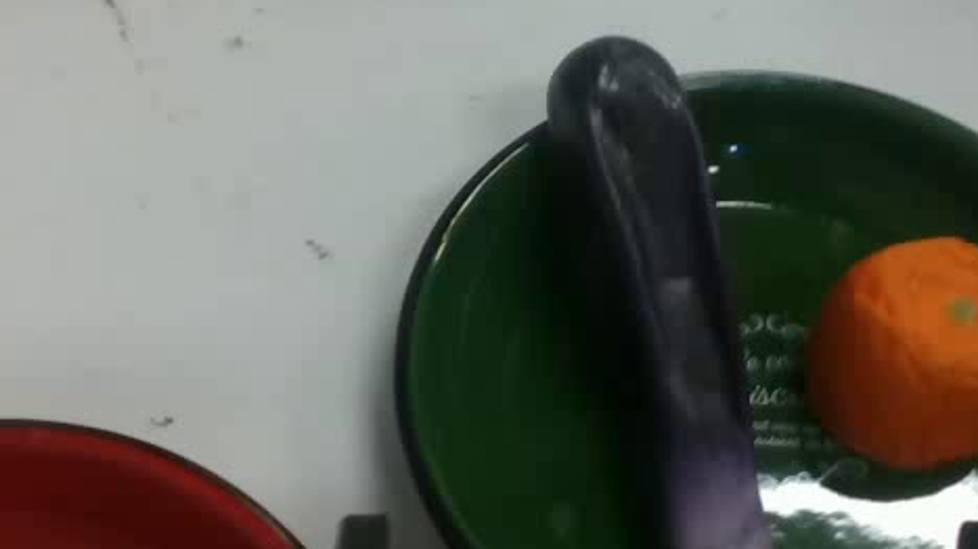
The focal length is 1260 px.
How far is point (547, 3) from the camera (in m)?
0.491
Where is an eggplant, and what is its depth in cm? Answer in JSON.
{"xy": [623, 126], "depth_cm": 38.2}
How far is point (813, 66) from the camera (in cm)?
47.2
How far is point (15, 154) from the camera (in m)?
0.457
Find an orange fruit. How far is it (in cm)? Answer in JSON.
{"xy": [924, 348], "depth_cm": 35.0}
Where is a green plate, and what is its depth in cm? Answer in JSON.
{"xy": [520, 390], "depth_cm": 39.7}
